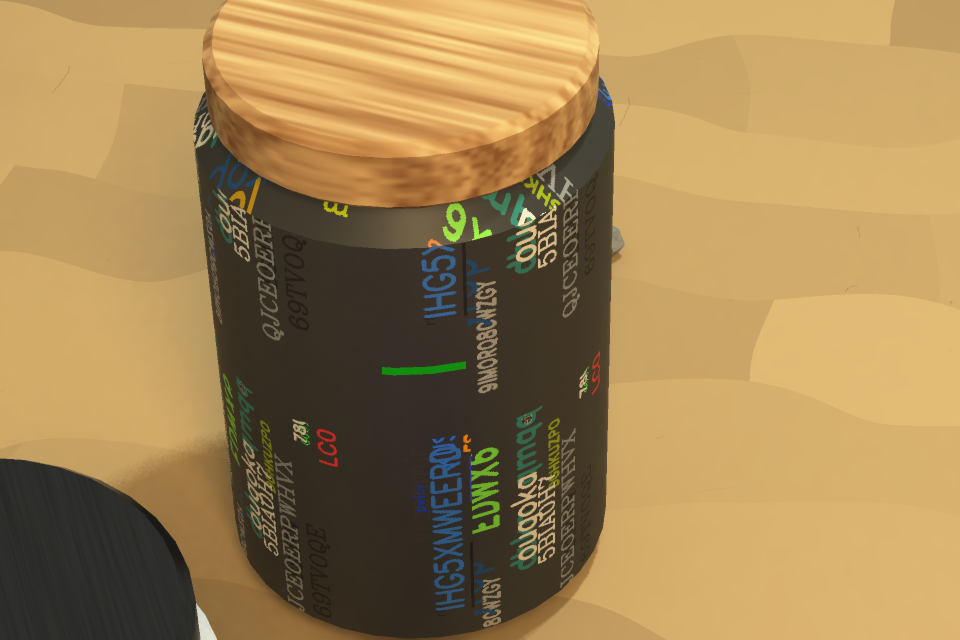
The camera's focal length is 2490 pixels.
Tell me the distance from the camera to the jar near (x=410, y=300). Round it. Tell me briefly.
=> About 0.46 m.
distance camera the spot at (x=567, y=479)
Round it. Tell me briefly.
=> 0.51 m or so.
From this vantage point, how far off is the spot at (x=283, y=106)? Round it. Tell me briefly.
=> The spot at (x=283, y=106) sits about 0.45 m away.
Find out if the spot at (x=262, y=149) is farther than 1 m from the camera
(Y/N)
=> N
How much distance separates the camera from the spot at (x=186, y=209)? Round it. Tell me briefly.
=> Close to 0.64 m.
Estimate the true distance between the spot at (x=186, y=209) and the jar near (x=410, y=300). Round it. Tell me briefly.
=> 0.19 m
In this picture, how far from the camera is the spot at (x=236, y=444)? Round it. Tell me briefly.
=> The camera is 0.51 m from the spot at (x=236, y=444).
